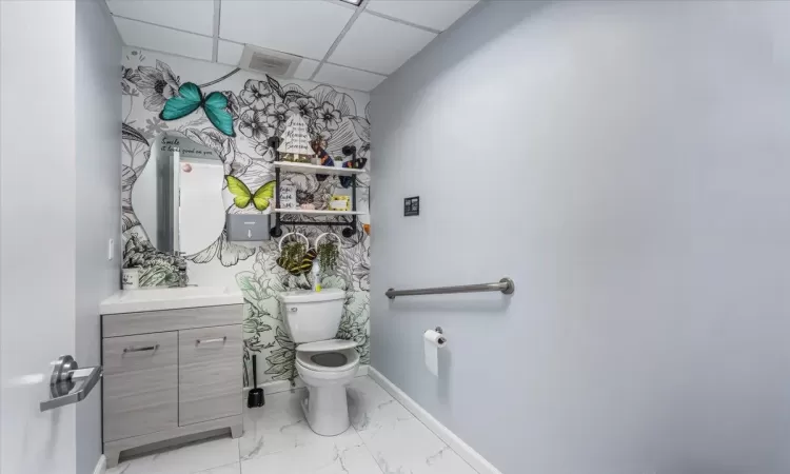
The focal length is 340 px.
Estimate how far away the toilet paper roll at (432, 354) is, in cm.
188.9
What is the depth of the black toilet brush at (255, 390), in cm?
234.4
